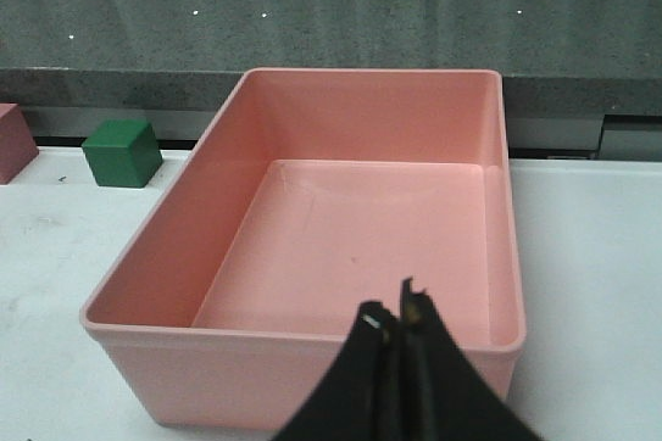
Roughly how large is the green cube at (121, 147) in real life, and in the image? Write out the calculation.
Real size: about 6.5 cm
Opposite edges: (121, 119), (121, 185)
Apparent size = 185 - 119 = 66 px
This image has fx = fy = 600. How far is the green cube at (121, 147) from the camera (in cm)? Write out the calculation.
Distance from the camera = focal length * real size / apparent size = 600 * 6.5 / 66 = 59.1 cm
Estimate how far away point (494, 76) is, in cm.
53.8
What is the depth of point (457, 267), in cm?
48.4
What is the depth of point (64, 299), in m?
0.480
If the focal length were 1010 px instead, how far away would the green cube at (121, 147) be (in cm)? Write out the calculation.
Distance from the camera = focal length * real size / apparent size = 1010 * 6.5 / 66 = 99.5 cm
